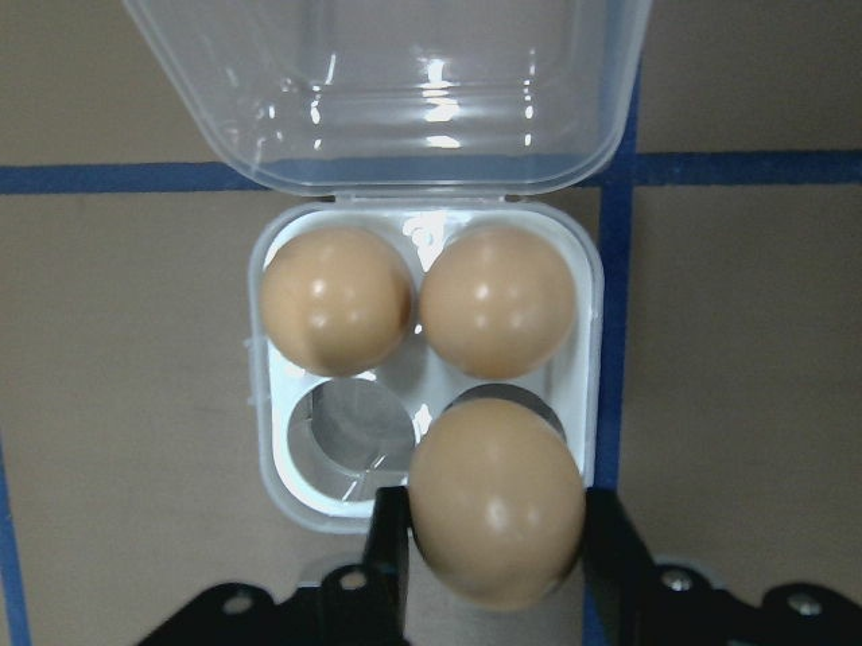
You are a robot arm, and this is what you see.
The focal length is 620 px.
[INFO] the brown egg depth (from camera) (centimeters): 13
[INFO] the brown egg width, estimated (centimeters): 4
